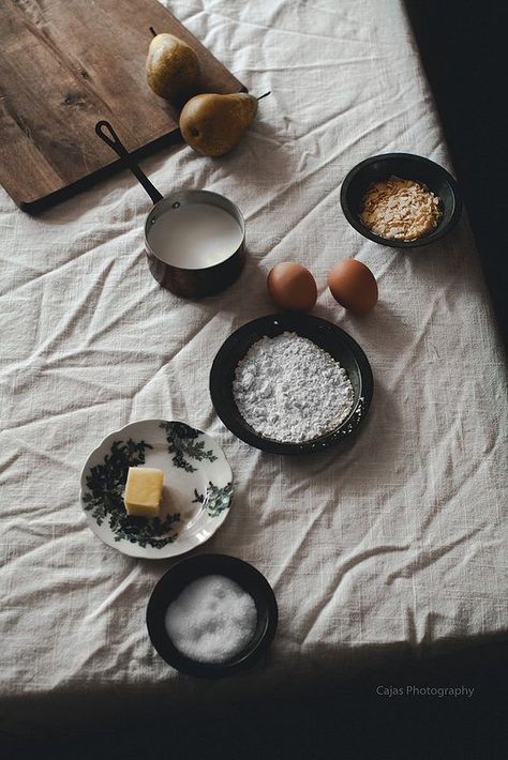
Operator: What's the minimum gripper opening that fits around the bowl of sliced almonds at (401, 200)?
A) 12.6 centimetres
B) 23.6 centimetres
Robot: A)
Operator: What is the distance between the camera and the black bowl of sugar at (292, 383)?
A) 52.4 centimetres
B) 36.5 centimetres
C) 107.9 centimetres
D) 75.2 centimetres
Robot: C)
Operator: Can the hand, opened 20 centimetres, get around the floral patterned plate?
A) Yes
B) No
Robot: A)
Operator: Does the almond flake pile stretch wider than 4 centimetres?
A) Yes
B) No
Robot: A)
Operator: Does the black ceramic bowl at (319, 338) measure less than 20 centimetres from side to side?
A) No
B) Yes
Robot: B)
